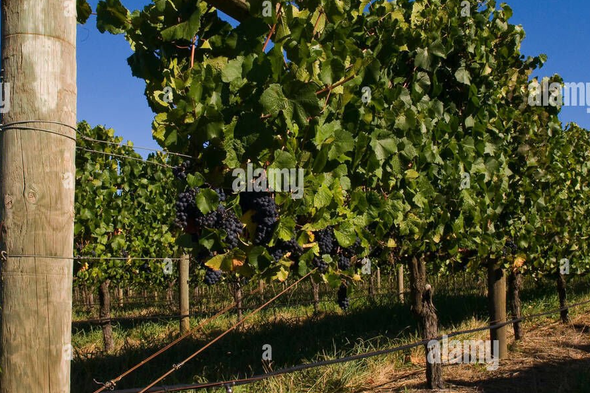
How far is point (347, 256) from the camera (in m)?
3.281
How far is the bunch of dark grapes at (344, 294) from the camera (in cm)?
366.4
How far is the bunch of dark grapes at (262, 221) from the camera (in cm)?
264.8
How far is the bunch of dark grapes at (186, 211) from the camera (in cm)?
265.6
